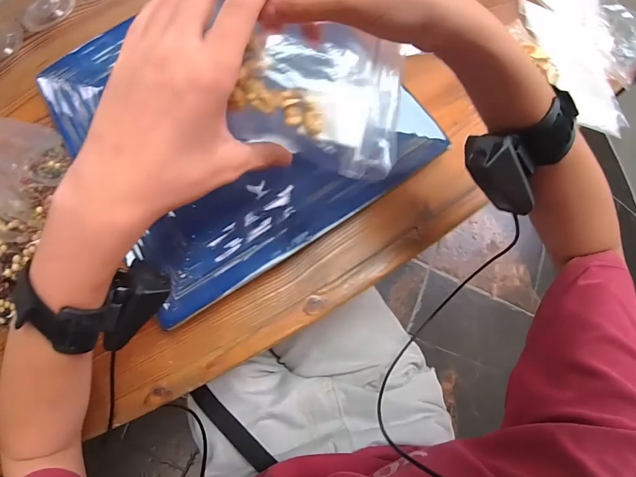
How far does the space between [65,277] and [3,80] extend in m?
0.37

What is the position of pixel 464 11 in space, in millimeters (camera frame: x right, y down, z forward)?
(85, -119, 180)

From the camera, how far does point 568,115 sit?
226 millimetres

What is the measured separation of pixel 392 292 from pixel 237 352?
84.0cm

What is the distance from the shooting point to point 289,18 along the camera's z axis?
20.4 cm

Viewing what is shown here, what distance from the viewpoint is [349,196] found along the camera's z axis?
1.177 feet

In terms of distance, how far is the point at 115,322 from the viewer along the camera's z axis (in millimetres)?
238

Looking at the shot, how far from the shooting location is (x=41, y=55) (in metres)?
0.37

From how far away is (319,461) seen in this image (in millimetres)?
360

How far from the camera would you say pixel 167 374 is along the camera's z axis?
0.32 metres

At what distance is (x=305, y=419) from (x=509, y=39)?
41.7 centimetres

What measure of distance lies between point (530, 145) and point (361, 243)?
175 mm

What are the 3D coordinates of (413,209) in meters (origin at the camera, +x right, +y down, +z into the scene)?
(0.092, -0.027, 0.377)

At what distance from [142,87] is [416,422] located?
0.44 metres

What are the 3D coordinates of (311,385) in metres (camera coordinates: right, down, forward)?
(-0.003, 0.169, 0.441)

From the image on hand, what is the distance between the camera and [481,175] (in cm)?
24.4

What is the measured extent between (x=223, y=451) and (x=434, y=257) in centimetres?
91.4

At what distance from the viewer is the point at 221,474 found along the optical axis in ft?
1.31
